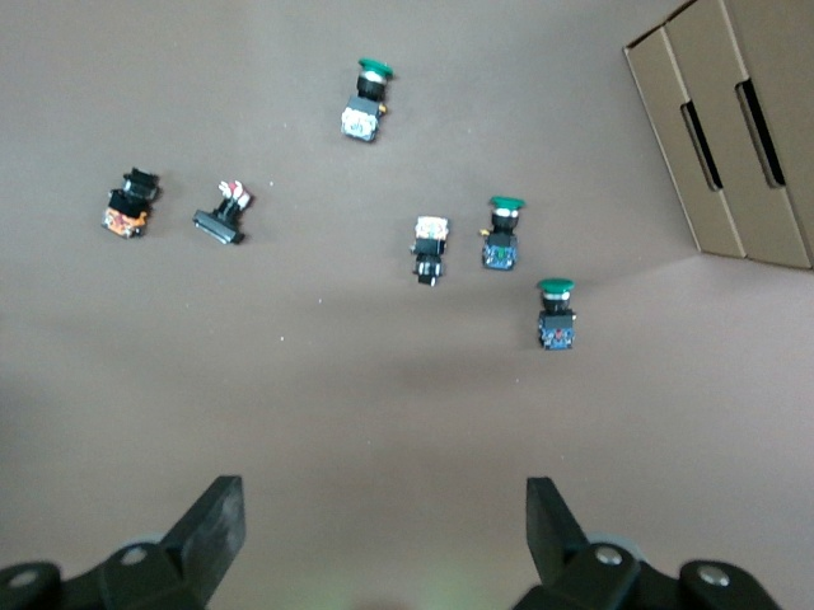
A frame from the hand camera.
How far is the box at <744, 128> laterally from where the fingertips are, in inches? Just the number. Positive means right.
11.2
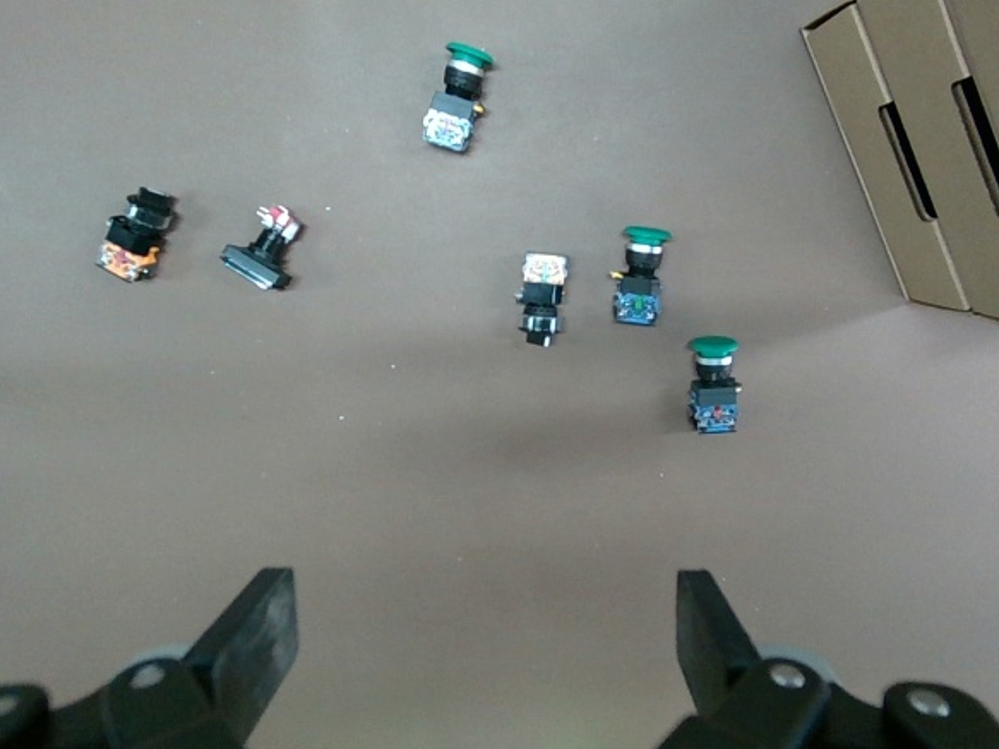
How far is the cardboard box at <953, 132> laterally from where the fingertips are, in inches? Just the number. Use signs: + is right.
10.9
